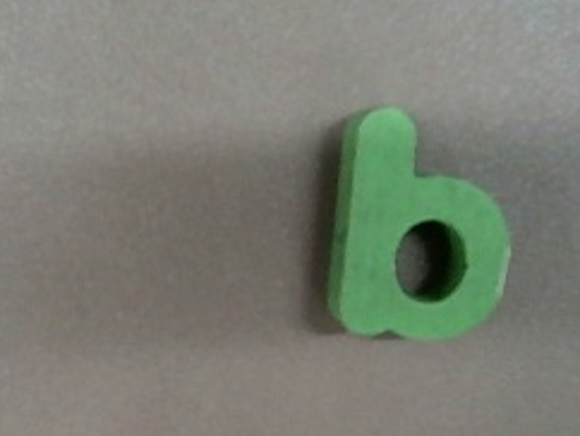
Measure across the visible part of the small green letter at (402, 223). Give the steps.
Actual span ~ 2.5 cm
Opposite edges: (337, 218), (507, 233)
Span in the image = sqrt((507 - 337)**2 + (233 - 218)**2) = 171 px
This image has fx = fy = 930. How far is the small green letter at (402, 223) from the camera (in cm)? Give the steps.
Distance from the camera = focal length * actual span / span in the image = 930 * 2.5 / 171 = 13.6 cm
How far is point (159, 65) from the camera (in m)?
0.135
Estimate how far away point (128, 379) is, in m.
0.144
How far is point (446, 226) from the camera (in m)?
0.133
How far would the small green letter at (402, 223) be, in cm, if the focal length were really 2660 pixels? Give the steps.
Distance from the camera = focal length * actual span / span in the image = 2660 * 2.5 / 171 = 38.9 cm
